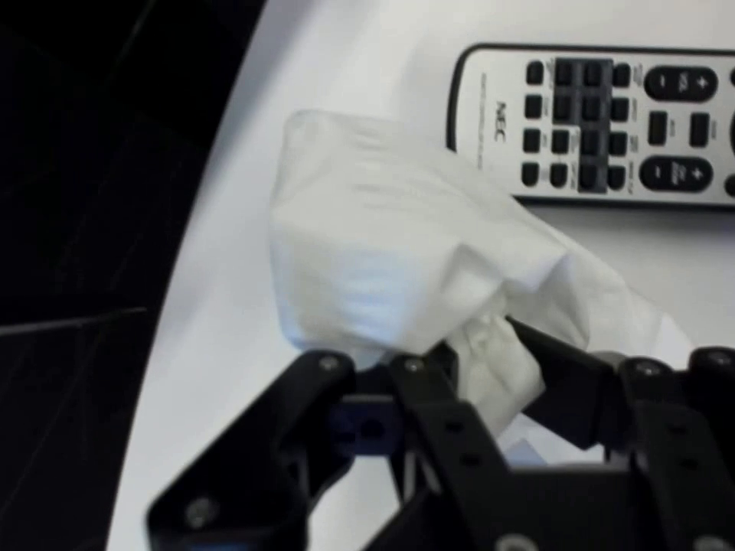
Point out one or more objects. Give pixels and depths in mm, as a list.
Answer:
- table (222,306): 205 mm
- remote control (643,127): 183 mm
- tissue (413,229): 142 mm

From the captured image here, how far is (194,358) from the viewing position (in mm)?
206

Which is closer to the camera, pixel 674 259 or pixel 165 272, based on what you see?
pixel 674 259

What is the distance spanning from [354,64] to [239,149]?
0.051 metres

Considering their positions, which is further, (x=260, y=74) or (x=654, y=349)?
(x=260, y=74)

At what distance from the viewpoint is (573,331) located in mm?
154

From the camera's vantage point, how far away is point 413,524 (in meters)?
0.082

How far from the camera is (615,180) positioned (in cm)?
18.3

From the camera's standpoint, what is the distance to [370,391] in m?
0.124

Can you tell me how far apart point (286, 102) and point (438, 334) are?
4.35 inches

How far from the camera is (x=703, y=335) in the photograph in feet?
0.639

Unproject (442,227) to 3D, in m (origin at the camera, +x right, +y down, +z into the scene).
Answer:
(0.019, -0.012, 0.144)

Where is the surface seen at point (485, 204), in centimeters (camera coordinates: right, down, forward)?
(3.2, -1.9, 15.4)

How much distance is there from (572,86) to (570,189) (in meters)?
0.034

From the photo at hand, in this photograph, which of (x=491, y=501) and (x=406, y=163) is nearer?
(x=491, y=501)

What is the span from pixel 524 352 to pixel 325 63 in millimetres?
126

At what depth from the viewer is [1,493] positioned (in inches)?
37.85

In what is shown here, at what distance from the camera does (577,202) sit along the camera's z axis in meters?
0.187
